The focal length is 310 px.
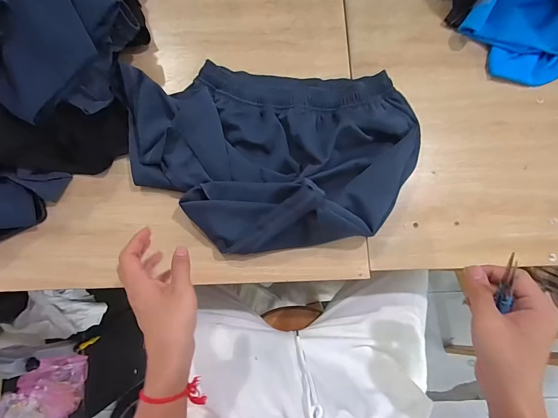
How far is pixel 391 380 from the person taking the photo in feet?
1.53

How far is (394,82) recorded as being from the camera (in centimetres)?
57.9

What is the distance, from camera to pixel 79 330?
789mm

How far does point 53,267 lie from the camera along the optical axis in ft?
1.58

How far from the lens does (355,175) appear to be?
1.657 ft

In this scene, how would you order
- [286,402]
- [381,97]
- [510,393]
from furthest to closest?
[381,97]
[286,402]
[510,393]

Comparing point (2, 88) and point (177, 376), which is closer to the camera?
point (177, 376)

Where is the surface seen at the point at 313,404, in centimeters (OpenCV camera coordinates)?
(4.3, 25.0, 38.7)

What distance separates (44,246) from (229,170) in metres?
0.33

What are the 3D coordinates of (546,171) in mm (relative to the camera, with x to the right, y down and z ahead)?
(450, -62, 553)

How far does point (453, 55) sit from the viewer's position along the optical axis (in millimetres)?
595

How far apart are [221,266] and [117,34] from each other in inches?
16.44

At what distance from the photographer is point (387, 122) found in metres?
0.54

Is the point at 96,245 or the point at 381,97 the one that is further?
the point at 381,97

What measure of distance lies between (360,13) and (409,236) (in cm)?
42.4

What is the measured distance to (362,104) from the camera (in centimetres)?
53.8

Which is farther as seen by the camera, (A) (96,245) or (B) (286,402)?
(A) (96,245)

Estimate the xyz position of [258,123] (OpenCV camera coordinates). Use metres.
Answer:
(-0.036, -0.142, 0.521)

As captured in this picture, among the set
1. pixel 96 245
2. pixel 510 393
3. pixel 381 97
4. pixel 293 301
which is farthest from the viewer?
pixel 293 301

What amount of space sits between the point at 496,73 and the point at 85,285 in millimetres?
809

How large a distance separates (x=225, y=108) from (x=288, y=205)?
20.4cm

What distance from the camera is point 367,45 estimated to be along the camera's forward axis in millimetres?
594

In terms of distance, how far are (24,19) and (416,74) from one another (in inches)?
24.12
